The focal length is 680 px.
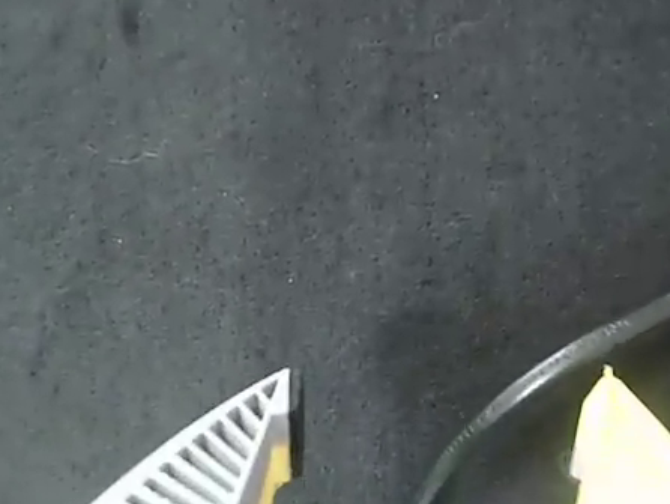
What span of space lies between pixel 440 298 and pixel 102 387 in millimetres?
80

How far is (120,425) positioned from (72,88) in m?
0.078

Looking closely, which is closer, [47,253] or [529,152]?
[529,152]

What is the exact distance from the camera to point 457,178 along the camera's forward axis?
0.139 meters

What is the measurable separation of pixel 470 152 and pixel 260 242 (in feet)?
0.158

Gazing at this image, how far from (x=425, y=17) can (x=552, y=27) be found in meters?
0.025

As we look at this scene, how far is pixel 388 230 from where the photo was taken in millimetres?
142

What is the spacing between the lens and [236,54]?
0.151 meters

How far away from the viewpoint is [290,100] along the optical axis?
0.148 m

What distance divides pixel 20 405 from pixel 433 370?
0.098 meters

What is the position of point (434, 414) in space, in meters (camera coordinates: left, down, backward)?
(-0.021, 0.033, -0.139)

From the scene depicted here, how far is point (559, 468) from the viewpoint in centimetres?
13.3

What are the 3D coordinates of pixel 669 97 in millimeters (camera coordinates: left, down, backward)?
(-63, -29, -131)

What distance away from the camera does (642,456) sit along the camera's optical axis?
3.89 inches

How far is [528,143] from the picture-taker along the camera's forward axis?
0.448 ft

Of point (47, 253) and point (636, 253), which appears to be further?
point (47, 253)

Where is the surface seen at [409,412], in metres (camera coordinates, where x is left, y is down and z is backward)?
(-0.015, 0.033, -0.140)

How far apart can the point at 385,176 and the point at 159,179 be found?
2.01 inches

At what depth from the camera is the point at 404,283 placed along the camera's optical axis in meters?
0.141

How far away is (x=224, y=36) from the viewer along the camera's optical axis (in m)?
0.152
